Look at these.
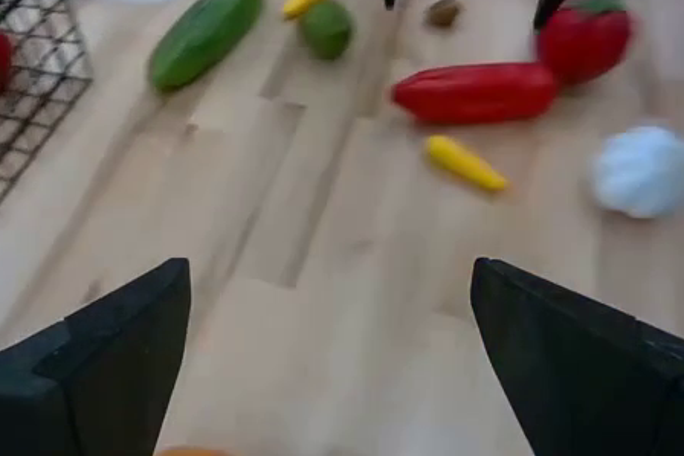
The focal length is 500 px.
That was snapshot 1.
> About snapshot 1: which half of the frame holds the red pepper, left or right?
right
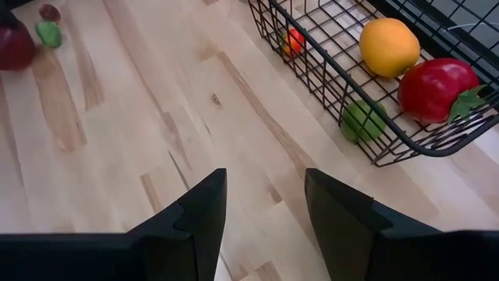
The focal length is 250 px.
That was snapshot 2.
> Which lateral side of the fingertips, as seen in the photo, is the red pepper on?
right
